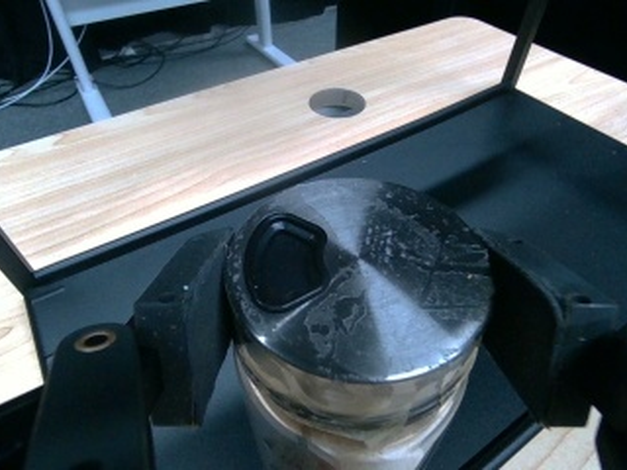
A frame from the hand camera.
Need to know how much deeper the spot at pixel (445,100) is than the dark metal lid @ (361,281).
That's about 27.4 cm.
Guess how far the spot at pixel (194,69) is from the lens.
I'd say 175.1 cm.
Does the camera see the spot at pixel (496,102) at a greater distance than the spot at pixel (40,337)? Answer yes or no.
Yes.
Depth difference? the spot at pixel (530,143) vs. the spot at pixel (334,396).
The spot at pixel (530,143) is 23.2 cm farther back.
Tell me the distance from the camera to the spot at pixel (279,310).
About 7.5 cm from the camera.
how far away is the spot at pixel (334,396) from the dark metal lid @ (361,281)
approx 2.1 cm
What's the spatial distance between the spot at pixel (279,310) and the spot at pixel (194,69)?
Looks like 187.9 cm.
